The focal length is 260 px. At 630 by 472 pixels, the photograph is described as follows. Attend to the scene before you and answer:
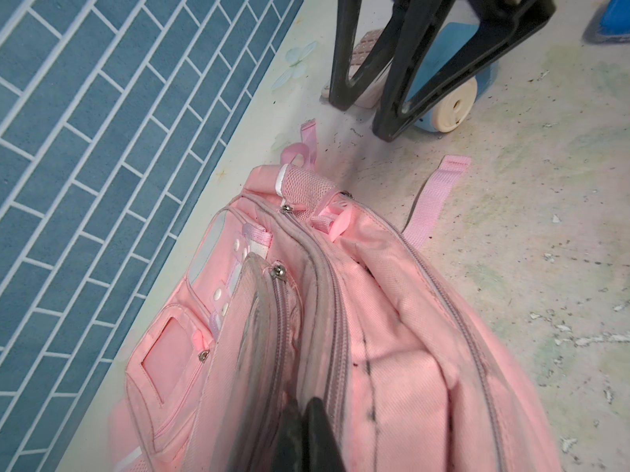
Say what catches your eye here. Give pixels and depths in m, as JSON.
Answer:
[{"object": "cream wheel", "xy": [452, 108], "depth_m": 0.284}]

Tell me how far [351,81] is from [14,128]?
1.494 ft

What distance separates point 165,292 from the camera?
1.472 feet

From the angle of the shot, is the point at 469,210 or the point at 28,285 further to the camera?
the point at 28,285

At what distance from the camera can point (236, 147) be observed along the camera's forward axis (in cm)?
53.7

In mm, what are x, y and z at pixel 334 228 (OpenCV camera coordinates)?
(14, -4, 211)

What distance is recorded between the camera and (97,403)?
41.4cm

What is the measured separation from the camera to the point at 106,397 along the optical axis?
16.13 inches

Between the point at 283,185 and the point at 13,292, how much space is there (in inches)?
16.87

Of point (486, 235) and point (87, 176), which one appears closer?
point (486, 235)

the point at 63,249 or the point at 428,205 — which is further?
the point at 63,249

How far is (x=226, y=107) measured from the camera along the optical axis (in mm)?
583

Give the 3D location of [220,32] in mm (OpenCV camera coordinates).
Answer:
(-190, -376, 550)

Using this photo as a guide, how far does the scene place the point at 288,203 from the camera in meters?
0.271

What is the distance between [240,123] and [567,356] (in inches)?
23.20

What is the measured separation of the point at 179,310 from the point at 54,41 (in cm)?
38.6

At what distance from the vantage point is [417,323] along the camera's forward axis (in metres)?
0.125

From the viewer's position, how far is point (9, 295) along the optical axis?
356 mm
